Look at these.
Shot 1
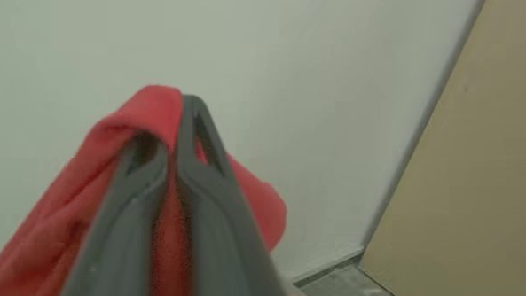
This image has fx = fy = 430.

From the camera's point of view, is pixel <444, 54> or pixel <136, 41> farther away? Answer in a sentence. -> Comparing pixel <444, 54> and pixel <136, 41>, the more distant object is pixel <444, 54>.
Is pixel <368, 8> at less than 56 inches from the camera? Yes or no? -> yes
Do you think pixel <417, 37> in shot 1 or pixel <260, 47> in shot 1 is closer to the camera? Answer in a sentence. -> In the comparison between pixel <417, 37> in shot 1 and pixel <260, 47> in shot 1, the closer to the camera is pixel <260, 47> in shot 1.
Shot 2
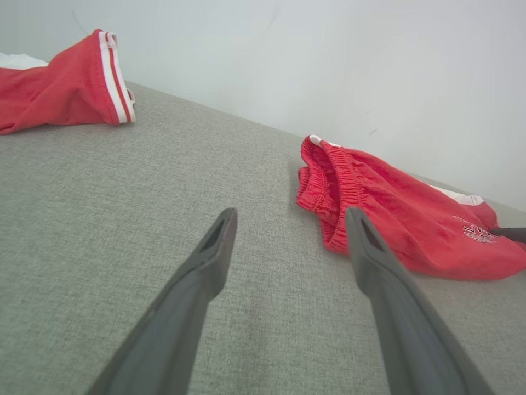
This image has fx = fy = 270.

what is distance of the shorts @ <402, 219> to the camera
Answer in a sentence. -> In camera coordinates, the shorts @ <402, 219> have a depth of 9.4 inches.
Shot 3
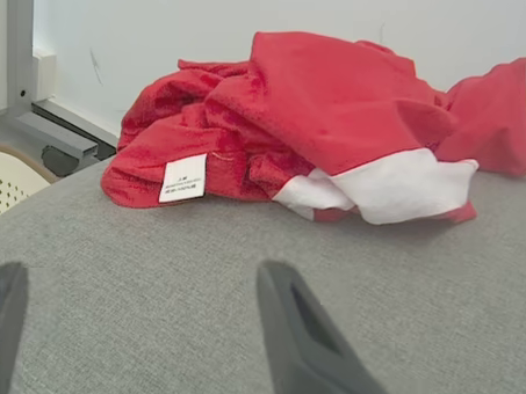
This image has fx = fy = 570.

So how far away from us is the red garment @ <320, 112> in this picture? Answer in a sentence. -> The red garment @ <320, 112> has a depth from the camera of 13.0 inches.
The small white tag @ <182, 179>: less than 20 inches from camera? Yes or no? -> yes
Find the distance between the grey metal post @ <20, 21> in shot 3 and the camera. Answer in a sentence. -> The grey metal post @ <20, 21> in shot 3 sits 36.5 inches from the camera.
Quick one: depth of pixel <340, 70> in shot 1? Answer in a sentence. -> From the lens, pixel <340, 70> in shot 1 is about 37.5 inches away.
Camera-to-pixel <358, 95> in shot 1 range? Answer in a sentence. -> Along the camera's viewing axis, pixel <358, 95> in shot 1 is 41.7 inches out.
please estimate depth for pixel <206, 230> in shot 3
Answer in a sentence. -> Along the camera's viewing axis, pixel <206, 230> in shot 3 is 12.7 inches out.
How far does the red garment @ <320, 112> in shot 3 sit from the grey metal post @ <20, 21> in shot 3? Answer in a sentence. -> The 3D distance between the grey metal post @ <20, 21> in shot 3 and the red garment @ <320, 112> in shot 3 comes to 30.8 inches.
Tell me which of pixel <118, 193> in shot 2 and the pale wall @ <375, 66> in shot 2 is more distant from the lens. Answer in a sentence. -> Of the pair pixel <118, 193> in shot 2 and the pale wall @ <375, 66> in shot 2, the one farther out is the pale wall @ <375, 66> in shot 2.
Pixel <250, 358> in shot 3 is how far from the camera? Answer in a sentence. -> The z-distance from the camera to pixel <250, 358> in shot 3 is 10.0 inches.
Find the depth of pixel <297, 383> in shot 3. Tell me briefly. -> The camera depth at pixel <297, 383> in shot 3 is 3.3 inches.
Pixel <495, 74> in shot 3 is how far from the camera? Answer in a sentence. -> The z-distance from the camera to pixel <495, 74> in shot 3 is 18.7 inches.
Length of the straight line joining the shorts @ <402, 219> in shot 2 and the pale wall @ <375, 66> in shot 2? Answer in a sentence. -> The vector from the shorts @ <402, 219> in shot 2 to the pale wall @ <375, 66> in shot 2 has a length of 15.2 inches.
